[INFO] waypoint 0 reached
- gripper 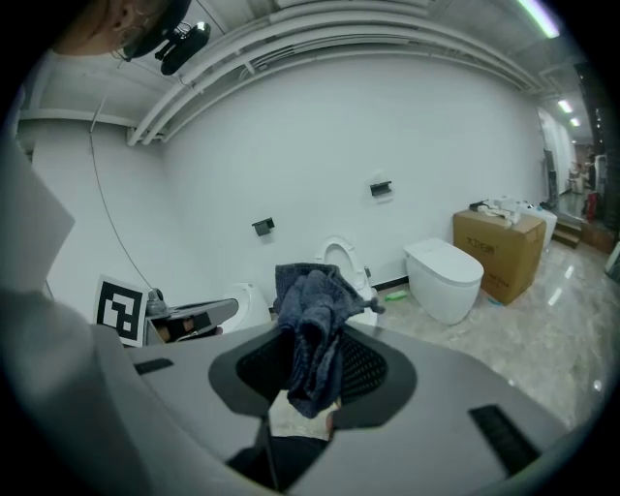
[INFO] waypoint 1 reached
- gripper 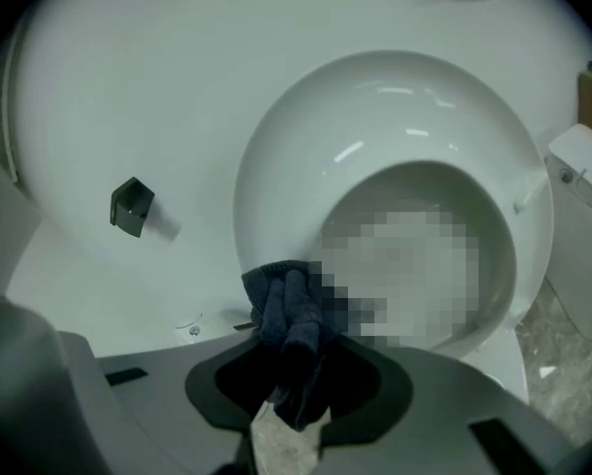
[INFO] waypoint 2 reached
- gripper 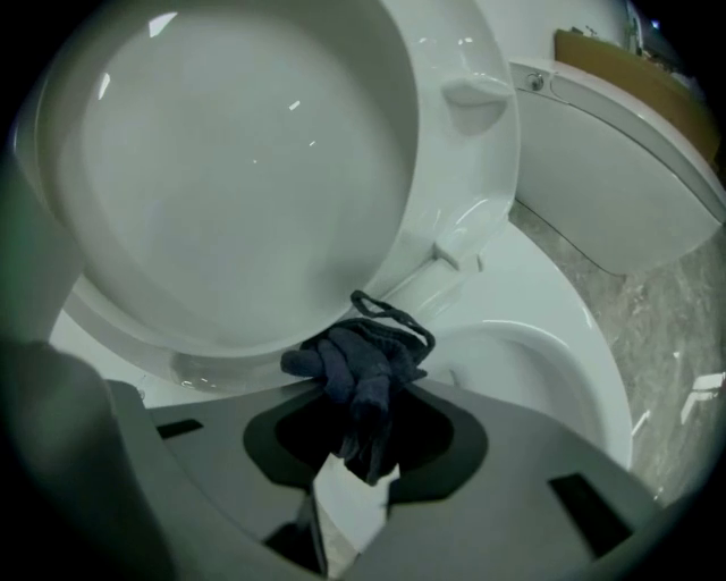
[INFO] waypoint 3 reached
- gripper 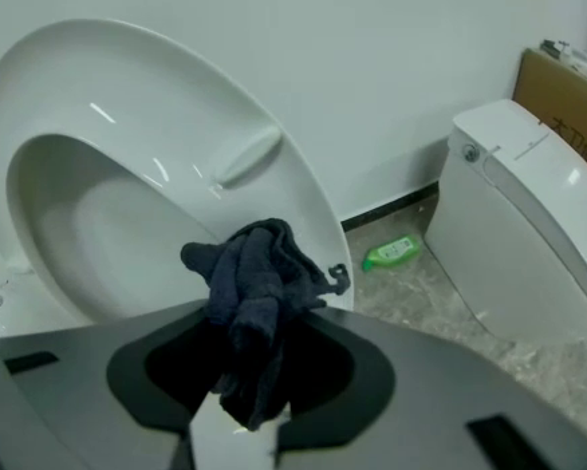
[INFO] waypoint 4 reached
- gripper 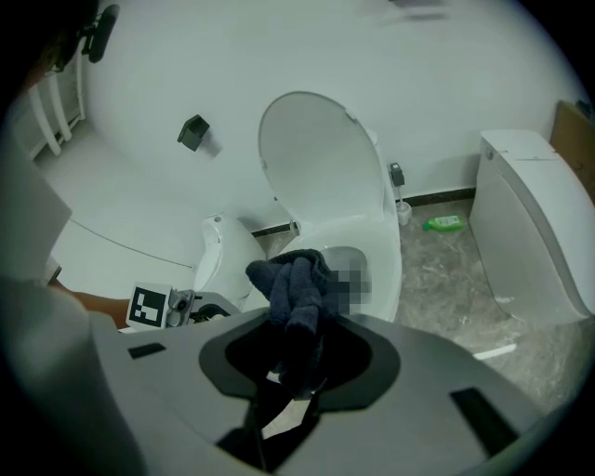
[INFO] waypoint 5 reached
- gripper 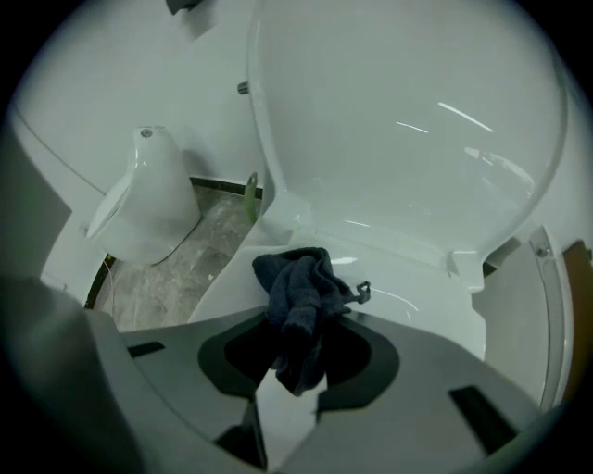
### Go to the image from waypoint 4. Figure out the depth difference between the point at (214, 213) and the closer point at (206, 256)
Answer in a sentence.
The point at (214, 213) is farther by 0.31 m.

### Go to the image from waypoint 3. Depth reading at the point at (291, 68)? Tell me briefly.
Roughly 0.33 m.

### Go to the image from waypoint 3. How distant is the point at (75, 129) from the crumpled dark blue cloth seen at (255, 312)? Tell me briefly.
Looks like 0.14 m.

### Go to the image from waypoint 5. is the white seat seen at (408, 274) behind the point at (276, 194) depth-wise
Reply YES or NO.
NO

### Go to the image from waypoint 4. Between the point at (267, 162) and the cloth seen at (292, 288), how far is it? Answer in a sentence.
They're about 0.43 m apart.

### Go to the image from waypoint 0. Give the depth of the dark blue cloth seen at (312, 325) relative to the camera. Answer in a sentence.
The depth is 0.08 m.

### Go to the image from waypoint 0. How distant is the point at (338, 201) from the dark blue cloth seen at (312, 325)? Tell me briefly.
Just about 1.32 m.

